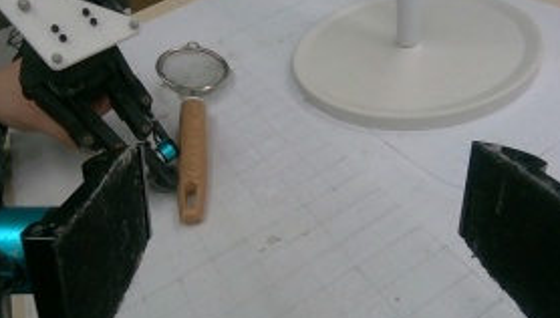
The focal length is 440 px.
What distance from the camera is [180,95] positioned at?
0.427m

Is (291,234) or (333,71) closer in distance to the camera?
(291,234)

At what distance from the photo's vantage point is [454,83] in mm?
340

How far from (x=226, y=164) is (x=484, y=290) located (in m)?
0.195

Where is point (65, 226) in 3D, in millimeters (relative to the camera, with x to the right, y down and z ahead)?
(-32, 10, 64)

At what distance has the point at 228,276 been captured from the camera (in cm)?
26.9

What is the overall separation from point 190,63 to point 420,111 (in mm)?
238

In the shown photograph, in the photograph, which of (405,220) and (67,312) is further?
(405,220)

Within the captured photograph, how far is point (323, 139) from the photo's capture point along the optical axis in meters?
0.340

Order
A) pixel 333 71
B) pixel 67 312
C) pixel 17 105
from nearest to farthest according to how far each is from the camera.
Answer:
pixel 67 312, pixel 17 105, pixel 333 71

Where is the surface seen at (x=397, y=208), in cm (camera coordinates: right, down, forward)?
(7.4, 3.1, 28.1)

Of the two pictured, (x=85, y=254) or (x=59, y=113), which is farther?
(x=59, y=113)

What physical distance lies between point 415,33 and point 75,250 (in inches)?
14.38

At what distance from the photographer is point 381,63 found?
379 mm

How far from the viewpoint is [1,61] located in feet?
6.361

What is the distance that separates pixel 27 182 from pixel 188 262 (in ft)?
0.646

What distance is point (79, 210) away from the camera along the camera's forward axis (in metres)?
0.068

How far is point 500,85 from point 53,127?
13.14 inches

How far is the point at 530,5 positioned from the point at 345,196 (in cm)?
28.8

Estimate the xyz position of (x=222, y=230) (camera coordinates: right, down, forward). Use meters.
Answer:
(-0.039, 0.048, 0.296)

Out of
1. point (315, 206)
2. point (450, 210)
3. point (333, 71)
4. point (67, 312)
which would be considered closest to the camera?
point (67, 312)

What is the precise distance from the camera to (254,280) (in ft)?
0.865

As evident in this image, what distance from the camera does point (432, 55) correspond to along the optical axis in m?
0.373
